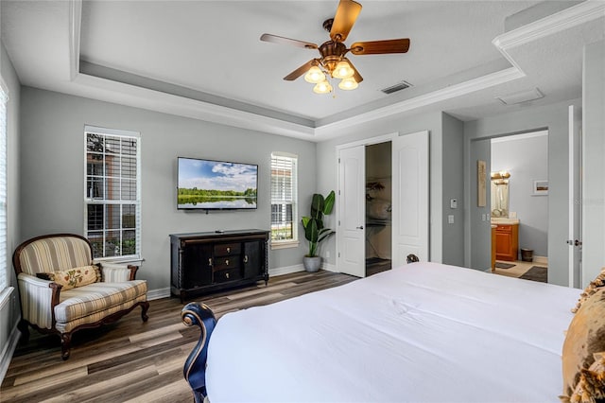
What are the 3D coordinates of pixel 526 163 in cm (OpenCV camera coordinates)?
(503, -86, 676)

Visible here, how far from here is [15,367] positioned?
2320 millimetres

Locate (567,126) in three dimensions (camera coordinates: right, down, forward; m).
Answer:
(3.18, -0.90, 3.61)

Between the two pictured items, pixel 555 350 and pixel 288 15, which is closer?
pixel 555 350

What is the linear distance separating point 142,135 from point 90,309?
88.0 inches

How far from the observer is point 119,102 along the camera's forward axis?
3.69 m

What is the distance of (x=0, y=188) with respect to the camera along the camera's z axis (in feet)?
7.57

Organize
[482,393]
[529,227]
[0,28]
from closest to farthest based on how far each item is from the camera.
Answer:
[482,393] < [0,28] < [529,227]

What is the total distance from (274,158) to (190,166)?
1.60 metres

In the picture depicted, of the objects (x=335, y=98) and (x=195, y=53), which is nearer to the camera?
(x=195, y=53)

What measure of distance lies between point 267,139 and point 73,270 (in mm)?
3263

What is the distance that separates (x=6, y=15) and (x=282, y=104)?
307 cm

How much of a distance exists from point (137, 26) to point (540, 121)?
461 centimetres

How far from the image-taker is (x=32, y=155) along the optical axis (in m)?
3.21

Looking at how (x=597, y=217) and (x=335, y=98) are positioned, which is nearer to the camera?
(x=597, y=217)

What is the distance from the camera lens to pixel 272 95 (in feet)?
13.7

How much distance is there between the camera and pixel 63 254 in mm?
3088

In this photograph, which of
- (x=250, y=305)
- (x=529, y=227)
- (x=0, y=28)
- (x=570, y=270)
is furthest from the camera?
(x=529, y=227)

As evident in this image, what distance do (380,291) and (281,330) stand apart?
2.68 ft

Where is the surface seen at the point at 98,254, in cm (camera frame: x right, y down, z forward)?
(-247, 65, 365)

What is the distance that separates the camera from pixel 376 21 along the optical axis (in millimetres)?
2498

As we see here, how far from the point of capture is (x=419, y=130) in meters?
4.27

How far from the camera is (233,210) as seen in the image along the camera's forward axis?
4.73m
